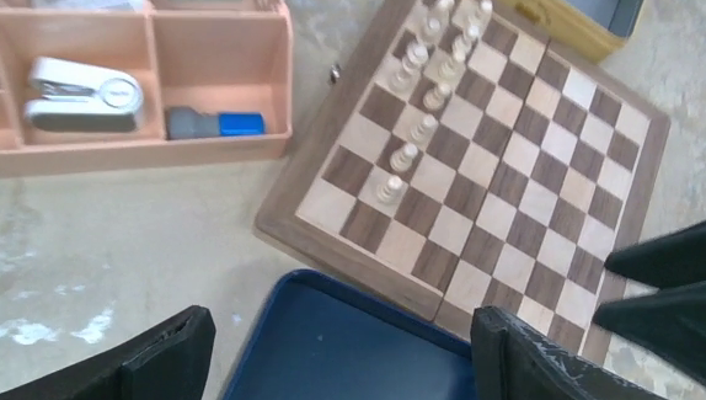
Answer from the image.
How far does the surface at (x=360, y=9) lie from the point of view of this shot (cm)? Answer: That's 46.3 cm.
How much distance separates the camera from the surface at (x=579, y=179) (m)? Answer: The surface at (x=579, y=179) sits about 0.440 m away.
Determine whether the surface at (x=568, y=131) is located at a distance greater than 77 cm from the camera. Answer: No.
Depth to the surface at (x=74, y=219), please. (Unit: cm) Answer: It's 35.4 cm away.
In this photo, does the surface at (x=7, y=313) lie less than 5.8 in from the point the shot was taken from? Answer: No.
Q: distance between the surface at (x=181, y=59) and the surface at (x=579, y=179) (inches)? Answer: It comes to 12.8 in.
